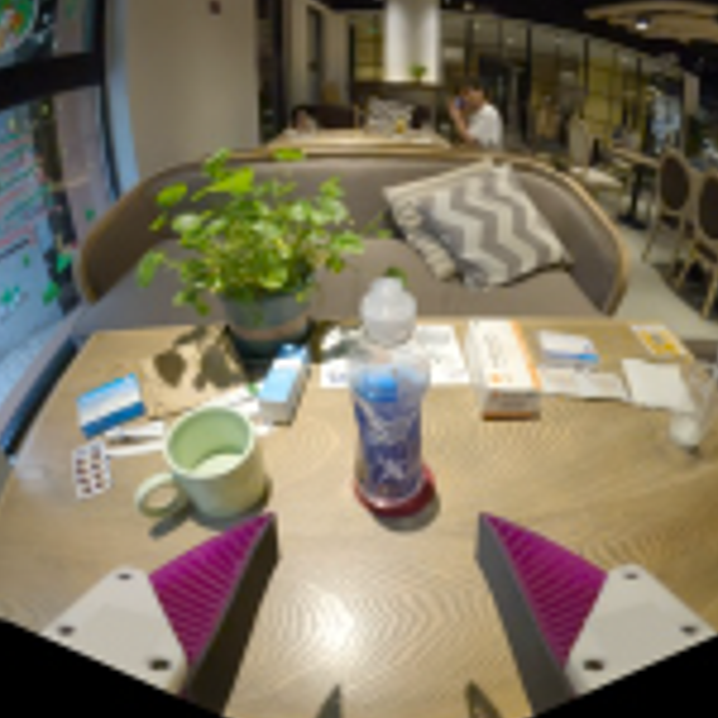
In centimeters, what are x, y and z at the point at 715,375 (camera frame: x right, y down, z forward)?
(46.5, 2.1, 39.5)

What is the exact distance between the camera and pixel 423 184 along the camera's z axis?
4.503ft

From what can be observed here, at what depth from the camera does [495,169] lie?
1319mm

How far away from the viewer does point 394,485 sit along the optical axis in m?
0.374

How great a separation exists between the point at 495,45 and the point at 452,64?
746 mm

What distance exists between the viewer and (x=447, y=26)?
435.2 cm

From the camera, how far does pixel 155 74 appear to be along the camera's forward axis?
57.82 inches

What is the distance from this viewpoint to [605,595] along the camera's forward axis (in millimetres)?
79

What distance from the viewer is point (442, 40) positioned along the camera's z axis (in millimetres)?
4500

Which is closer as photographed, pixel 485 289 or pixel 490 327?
pixel 490 327

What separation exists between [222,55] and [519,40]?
15.261ft

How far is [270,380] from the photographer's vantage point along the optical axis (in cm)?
52.4

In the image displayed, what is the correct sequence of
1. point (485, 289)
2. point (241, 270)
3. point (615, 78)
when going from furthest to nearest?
point (615, 78) > point (485, 289) > point (241, 270)

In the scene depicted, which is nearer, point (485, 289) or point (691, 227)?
point (485, 289)

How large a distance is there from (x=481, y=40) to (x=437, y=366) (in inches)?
242.12

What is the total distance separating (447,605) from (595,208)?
132.1 cm

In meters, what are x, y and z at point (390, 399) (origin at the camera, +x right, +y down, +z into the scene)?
(0.022, 0.029, 0.302)

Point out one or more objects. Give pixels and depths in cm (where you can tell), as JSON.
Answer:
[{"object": "round wooden table", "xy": [562, 500], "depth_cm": 41.1}, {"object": "patterned cushion", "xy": [466, 222], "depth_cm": 124.9}, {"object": "pale green mug", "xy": [213, 461]}, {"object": "leafy green plant", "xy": [251, 241], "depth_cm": 51.1}, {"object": "clear plastic water bottle", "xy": [390, 414]}]
